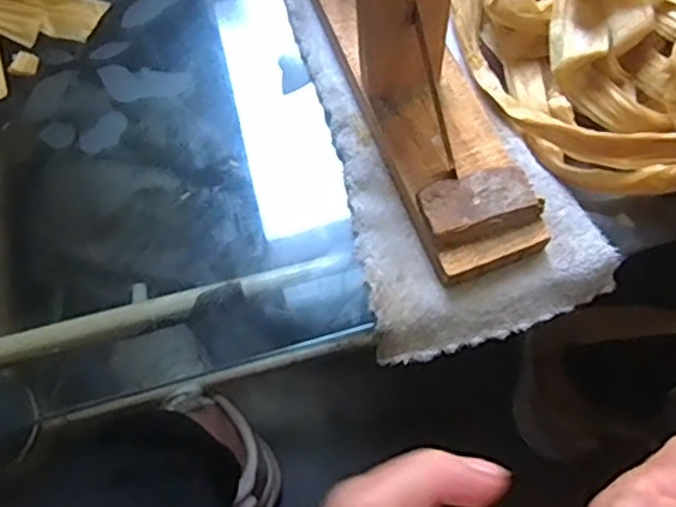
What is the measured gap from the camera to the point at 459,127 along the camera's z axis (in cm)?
37.1

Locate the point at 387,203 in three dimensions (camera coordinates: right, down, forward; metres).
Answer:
(0.027, -0.029, 0.376)

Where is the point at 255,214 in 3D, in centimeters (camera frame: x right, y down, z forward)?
(-8.8, -4.6, 75.2)

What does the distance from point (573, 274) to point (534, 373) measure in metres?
0.407

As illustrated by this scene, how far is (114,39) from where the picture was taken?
419 millimetres

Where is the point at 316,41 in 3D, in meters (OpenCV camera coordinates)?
(-0.013, -0.131, 0.412)

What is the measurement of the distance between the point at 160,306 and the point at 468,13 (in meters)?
0.267

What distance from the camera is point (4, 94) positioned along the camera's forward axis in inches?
15.99

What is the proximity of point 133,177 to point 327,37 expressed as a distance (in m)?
0.384

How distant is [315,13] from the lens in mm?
415

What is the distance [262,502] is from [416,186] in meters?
0.446

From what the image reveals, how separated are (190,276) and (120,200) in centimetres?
11.6

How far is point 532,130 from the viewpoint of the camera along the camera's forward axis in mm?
376

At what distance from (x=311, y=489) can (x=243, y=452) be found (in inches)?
4.04

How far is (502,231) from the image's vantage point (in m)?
0.352

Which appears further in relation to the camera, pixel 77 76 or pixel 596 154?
pixel 77 76

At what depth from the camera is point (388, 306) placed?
0.360m

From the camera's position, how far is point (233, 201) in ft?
2.450

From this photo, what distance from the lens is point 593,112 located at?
38.3 cm
